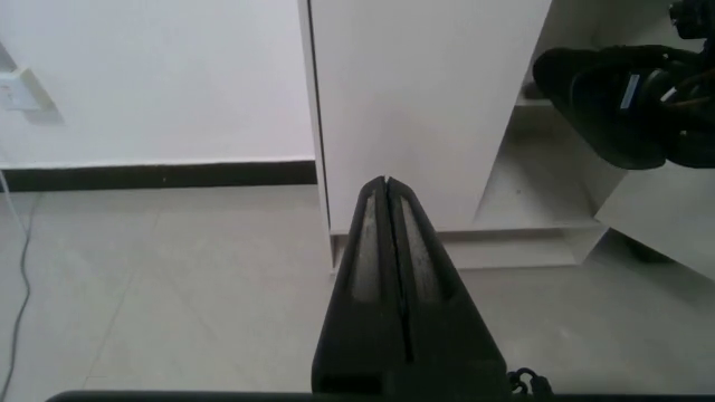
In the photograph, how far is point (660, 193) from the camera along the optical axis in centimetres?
42.8

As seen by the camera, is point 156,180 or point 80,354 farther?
point 156,180

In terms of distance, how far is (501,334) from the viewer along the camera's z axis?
52.6cm

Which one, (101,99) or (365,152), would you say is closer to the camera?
(365,152)

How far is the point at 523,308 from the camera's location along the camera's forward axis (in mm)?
552

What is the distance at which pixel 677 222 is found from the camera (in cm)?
43.5

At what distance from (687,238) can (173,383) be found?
0.680 metres

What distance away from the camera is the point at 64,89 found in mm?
557

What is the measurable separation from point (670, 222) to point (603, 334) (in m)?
0.190

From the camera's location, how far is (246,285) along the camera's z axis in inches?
22.54

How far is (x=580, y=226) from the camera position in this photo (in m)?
0.503

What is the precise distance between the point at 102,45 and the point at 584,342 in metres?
0.812

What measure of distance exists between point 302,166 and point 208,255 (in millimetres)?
222

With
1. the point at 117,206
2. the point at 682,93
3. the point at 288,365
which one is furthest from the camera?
the point at 117,206

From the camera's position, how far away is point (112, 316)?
1.772 feet

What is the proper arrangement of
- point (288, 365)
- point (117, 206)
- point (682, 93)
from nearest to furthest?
point (682, 93) → point (288, 365) → point (117, 206)

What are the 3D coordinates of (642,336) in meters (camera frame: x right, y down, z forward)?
(0.423, 0.191, 0.524)

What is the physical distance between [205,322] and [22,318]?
0.901 feet

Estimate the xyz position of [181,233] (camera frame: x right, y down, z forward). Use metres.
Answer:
(-0.299, 0.048, 0.630)

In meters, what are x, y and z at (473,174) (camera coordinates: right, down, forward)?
(0.141, -0.038, 0.430)

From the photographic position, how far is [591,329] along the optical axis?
53.0cm

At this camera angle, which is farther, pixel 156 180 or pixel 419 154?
pixel 156 180

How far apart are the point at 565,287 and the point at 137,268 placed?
2.265 ft
